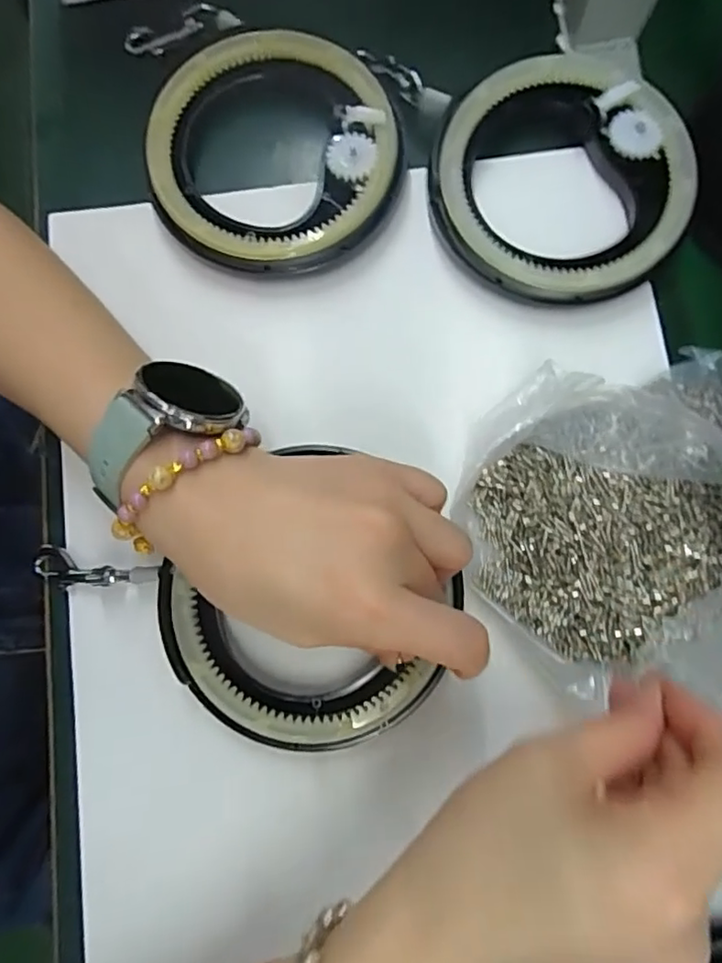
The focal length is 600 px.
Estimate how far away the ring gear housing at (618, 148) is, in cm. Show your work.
Endpoints: (428, 178), (698, 178)
Actual size ≈ 13.5 cm
Size in pixels = 698 − 428 = 270 px
Depth = focal length × actual size ÷ size in pixels = 600 × 13.5 ÷ 270 = 30.0 cm
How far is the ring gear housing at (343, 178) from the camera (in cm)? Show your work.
Endpoints: (144, 152), (405, 152)
Actual size ≈ 13.3 cm
Size in pixels = 405 − 144 = 261 px
Depth = focal length × actual size ÷ size in pixels = 600 × 13.3 ÷ 261 = 30.6 cm
